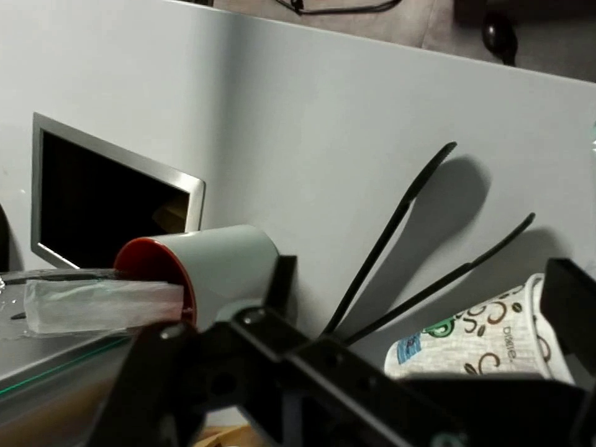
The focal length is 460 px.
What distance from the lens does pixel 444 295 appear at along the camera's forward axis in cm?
33.2

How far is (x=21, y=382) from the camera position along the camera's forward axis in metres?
0.439

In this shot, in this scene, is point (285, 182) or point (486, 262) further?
point (285, 182)

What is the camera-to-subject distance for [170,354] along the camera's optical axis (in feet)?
0.333

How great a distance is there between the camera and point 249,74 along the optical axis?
39.9 centimetres

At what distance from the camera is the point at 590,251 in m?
0.274

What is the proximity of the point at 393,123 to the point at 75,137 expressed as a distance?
0.394 metres

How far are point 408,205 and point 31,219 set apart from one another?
0.528 m

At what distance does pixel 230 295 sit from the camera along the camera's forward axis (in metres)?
0.354

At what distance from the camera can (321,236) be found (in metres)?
0.385

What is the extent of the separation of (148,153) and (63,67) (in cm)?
16.2

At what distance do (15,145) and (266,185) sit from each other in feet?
1.343

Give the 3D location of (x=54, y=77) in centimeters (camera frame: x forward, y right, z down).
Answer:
(55.7, -28.3, -17.0)

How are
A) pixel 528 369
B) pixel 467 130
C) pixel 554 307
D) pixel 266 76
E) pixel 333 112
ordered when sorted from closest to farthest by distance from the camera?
pixel 554 307 < pixel 528 369 < pixel 467 130 < pixel 333 112 < pixel 266 76

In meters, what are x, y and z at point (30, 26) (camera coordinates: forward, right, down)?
(0.567, -0.316, -0.234)

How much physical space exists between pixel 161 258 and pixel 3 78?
42.6 cm

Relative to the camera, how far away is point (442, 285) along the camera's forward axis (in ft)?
1.071

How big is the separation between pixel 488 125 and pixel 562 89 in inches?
1.86

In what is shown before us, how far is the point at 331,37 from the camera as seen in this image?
0.349 metres

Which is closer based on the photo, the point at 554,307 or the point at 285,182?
the point at 554,307

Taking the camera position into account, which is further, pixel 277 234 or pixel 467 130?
pixel 277 234

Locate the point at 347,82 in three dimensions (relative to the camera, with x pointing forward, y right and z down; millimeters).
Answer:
(348, 39, -108)

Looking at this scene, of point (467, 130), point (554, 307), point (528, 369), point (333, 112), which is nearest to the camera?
point (554, 307)
